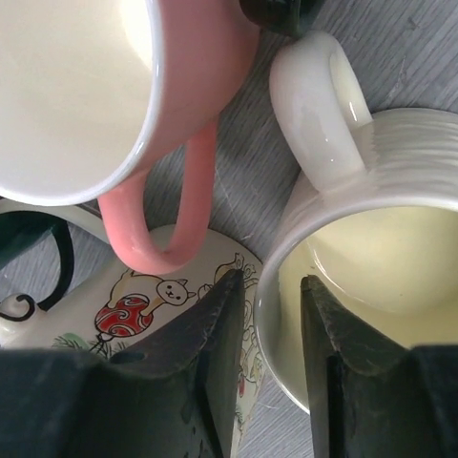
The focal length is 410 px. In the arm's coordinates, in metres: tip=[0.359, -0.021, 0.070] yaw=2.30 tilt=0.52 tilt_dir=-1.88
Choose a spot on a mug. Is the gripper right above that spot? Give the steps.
Mug: pixel (417, 228)
Where the gripper would land: (270, 284)
Error right in the image ≈ 0.052 m
Error up in the image ≈ 0.002 m
Image right, in the arm's axes = (cos(yaw), sin(yaw)) = (cos(2.30), sin(2.30)) = (-0.666, 0.746)
Image up, in the arm's axes = (-sin(yaw), cos(yaw)) = (-0.746, -0.666)
Move = error right × image right + error up × image up = 0.052 × (-0.666, 0.746) + 0.002 × (-0.746, -0.666) = (-0.036, 0.037) m
New position = tip + move = (0.359, -0.021) + (-0.036, 0.037) = (0.323, 0.016) m
Distance to move = √((-0.036)² + 0.037²) = 0.052 m
Lined up (within 0.02 m)? 0.052 ≥ 0.02, so no
